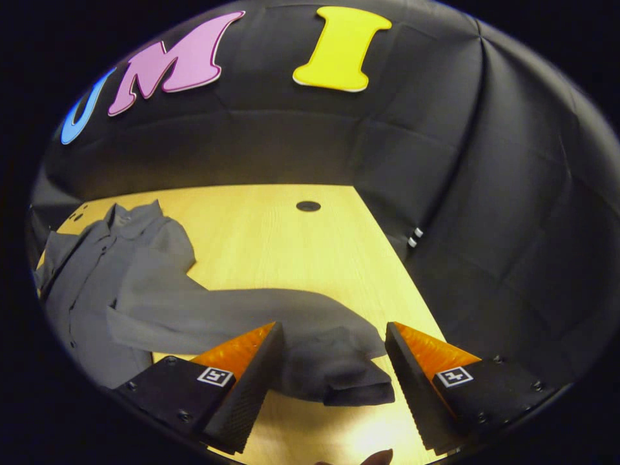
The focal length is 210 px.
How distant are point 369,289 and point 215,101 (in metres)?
0.519

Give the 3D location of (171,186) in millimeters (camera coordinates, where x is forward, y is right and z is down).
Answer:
(512, -424, -158)

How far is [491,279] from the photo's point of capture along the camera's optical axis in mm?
343

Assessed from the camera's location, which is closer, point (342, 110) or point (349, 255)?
point (349, 255)

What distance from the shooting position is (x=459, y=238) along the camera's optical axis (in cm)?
41.9

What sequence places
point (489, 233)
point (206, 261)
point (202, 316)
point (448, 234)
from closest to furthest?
point (202, 316) < point (206, 261) < point (489, 233) < point (448, 234)

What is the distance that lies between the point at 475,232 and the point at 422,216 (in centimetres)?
18.2

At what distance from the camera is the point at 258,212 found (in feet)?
1.390

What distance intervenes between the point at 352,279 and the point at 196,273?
0.224 m

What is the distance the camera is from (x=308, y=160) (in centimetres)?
51.1

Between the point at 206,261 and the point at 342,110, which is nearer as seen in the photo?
the point at 206,261

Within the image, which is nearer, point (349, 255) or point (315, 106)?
point (349, 255)

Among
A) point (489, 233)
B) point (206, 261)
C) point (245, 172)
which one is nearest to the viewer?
point (206, 261)

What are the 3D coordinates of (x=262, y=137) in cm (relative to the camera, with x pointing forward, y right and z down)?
(44.3, -11.9, -25.6)

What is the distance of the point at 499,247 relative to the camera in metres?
0.323

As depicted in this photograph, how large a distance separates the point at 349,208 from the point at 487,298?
442 mm

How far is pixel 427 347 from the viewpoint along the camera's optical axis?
0.287 ft

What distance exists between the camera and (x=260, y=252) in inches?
12.48

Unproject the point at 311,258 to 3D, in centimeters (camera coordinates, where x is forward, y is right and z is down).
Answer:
(30.9, 0.2, 4.4)

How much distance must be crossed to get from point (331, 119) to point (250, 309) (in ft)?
1.517

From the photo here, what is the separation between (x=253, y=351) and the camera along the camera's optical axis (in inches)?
3.90

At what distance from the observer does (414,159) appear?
0.467 meters

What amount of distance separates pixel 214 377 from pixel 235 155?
524mm
